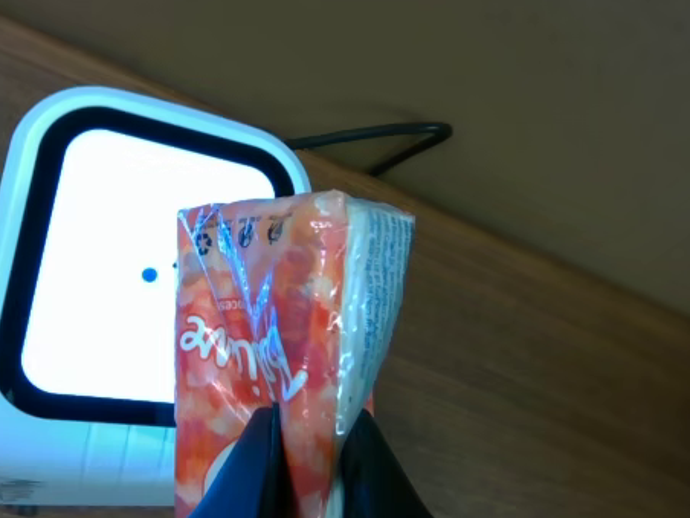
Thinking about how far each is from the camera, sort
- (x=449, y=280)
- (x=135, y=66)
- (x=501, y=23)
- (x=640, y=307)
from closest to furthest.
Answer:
(x=501, y=23)
(x=135, y=66)
(x=449, y=280)
(x=640, y=307)

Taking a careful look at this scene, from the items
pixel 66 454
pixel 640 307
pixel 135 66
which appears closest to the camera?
pixel 66 454

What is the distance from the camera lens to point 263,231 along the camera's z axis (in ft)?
0.279

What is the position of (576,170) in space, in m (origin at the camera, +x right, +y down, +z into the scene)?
(0.120, -0.046, 0.263)

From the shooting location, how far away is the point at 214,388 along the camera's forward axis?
3.75 inches

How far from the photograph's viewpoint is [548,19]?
19.1cm

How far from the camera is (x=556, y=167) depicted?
263 mm

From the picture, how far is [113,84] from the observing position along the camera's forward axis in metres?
0.235

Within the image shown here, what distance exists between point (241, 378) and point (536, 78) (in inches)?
7.46

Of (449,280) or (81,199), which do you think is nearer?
(81,199)

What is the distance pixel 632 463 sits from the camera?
12.05 inches

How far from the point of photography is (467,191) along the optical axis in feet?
0.964

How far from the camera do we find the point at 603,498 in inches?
11.25

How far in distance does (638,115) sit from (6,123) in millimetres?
278

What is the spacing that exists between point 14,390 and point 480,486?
0.704ft

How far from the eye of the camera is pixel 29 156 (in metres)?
0.124

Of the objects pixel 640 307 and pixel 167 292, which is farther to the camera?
pixel 640 307

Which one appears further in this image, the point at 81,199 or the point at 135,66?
the point at 135,66

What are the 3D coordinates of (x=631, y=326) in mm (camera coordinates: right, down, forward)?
(197, 46, 353)

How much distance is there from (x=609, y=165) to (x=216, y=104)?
206 mm

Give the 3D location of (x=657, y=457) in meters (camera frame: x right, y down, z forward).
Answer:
(0.193, 0.123, 0.318)

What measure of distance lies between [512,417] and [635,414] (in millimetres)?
105

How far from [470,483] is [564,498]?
0.063 meters
